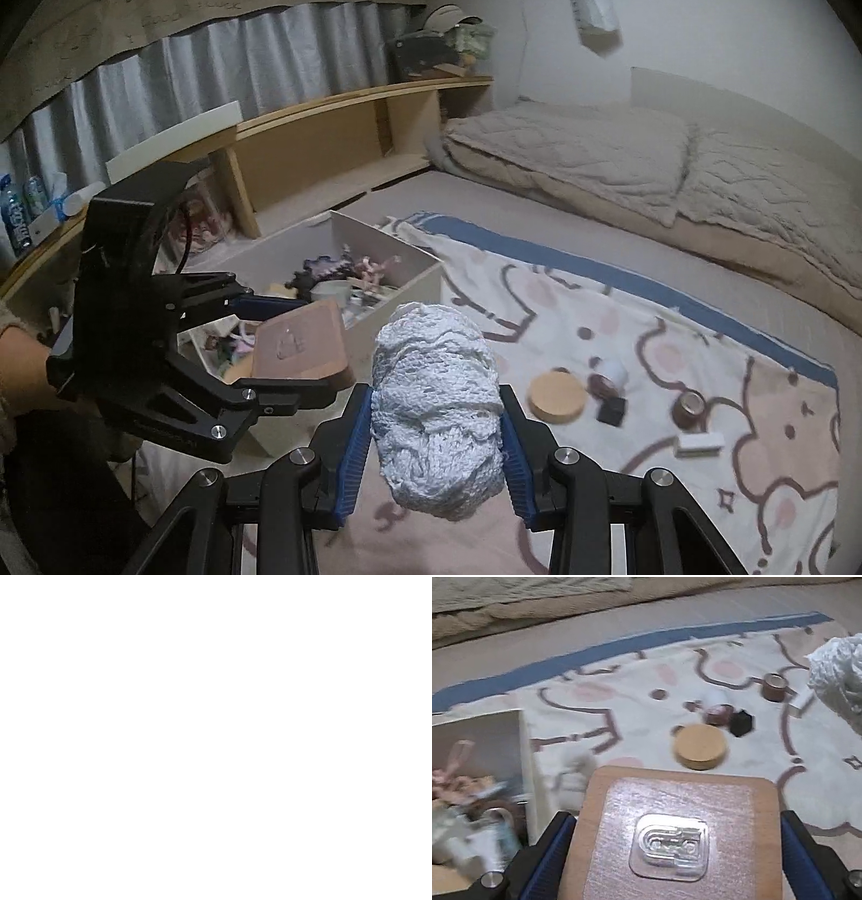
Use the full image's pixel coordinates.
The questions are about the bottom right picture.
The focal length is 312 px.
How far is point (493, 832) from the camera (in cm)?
23.9
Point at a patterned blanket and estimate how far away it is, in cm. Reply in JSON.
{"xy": [854, 793], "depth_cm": 33.3}
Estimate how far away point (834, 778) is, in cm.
35.2
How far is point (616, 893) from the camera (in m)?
0.088
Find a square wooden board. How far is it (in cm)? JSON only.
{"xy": [676, 793], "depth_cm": 11.3}
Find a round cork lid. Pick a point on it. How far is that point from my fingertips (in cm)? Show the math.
Where the fingertips would meet: at (672, 815), depth: about 13.1 cm
Round cork lid: at (700, 747), depth: about 37.9 cm
Forward = object depth - fingertip depth = 37.9 - 13.1 = 24.8 cm
Right of the fingertips: about 3.4 cm
Down from the fingertips: about -1.9 cm
Distance = sqrt(forward^2 + right^2 + down^2) = sqrt(24.8^2 + 3.4^2 + (-1.9)^2) = 25.1 cm
